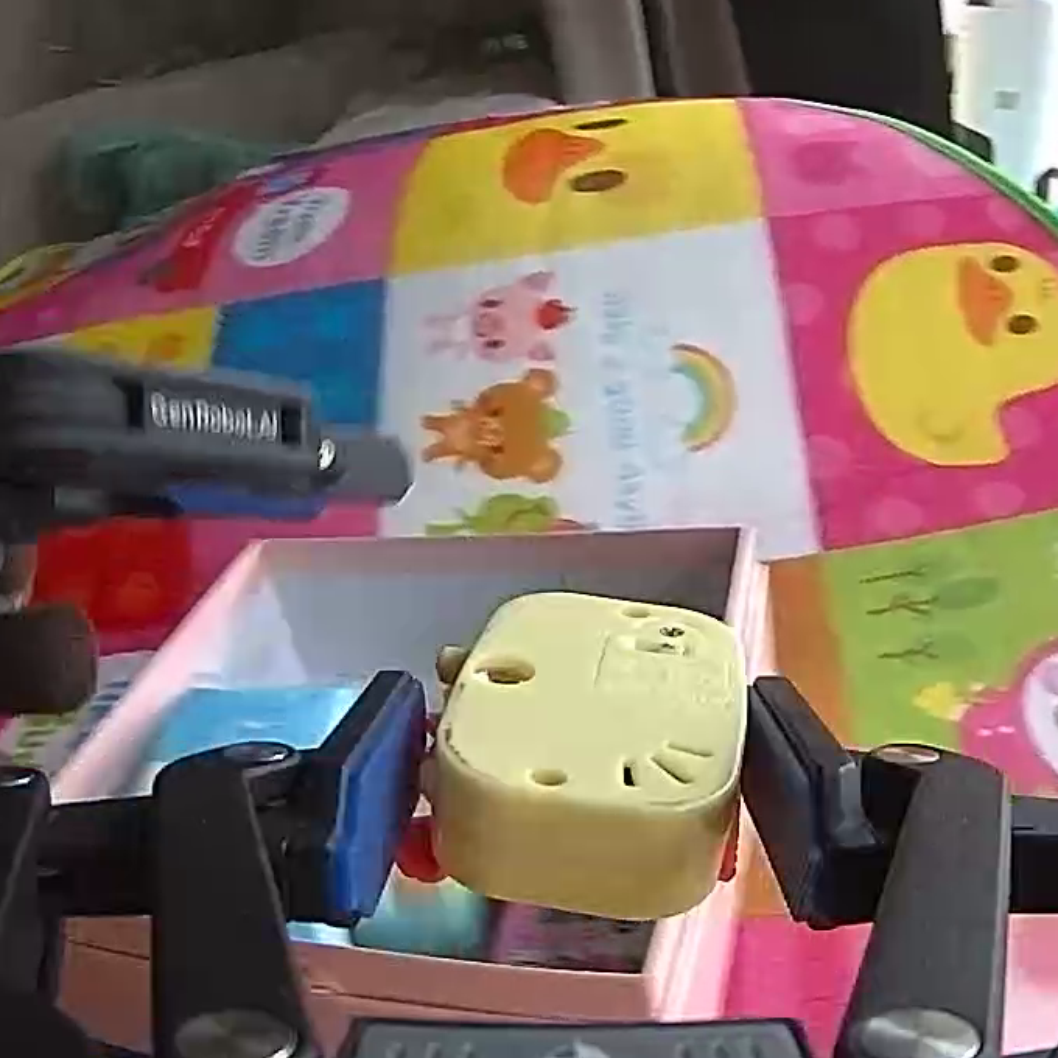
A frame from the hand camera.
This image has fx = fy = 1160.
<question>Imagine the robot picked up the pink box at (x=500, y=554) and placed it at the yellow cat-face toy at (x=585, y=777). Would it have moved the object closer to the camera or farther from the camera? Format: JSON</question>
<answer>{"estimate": "closer"}</answer>
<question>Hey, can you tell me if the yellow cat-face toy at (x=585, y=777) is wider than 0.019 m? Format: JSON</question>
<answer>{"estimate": true}</answer>
